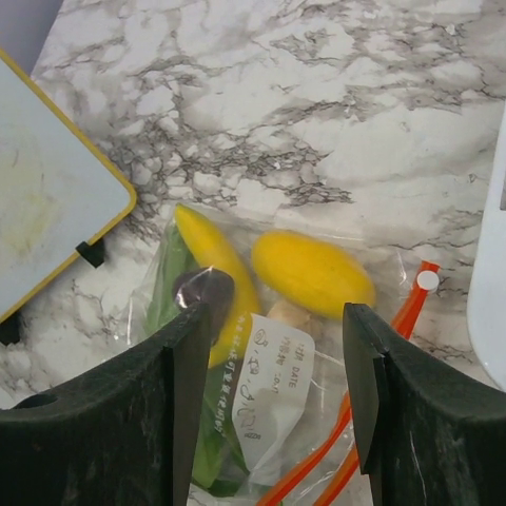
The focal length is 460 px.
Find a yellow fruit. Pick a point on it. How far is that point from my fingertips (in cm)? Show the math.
Where the fingertips would meet: pixel (277, 312), depth ≈ 14.9 cm
Yellow fruit: pixel (303, 266), depth ≈ 35.8 cm
Ahead = object depth - fingertip depth = 35.8 - 14.9 = 20.9 cm
Right of the fingertips ≈ 1.0 cm
Down from the fingertips ≈ -1.0 cm
Total distance = √(ahead² + right² + down²) = √(20.9² + 1.0² + (-1.0)²) = 20.9 cm
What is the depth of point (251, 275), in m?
0.41
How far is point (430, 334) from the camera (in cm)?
36.1
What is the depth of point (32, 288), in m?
0.51
